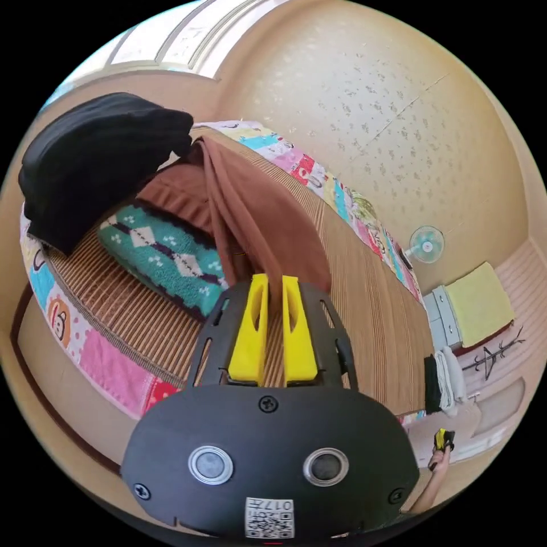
closer: the surface at (386, 197) or the surface at (203, 407) ... the surface at (203, 407)
distance the surface at (386, 197) to the surface at (232, 407) ... 203.8cm
the surface at (232, 407) vs the surface at (394, 190) nearer camera ... the surface at (232, 407)
the surface at (348, 403) camera distance ... 4.6cm
the surface at (231, 407) camera range ... 4.5cm
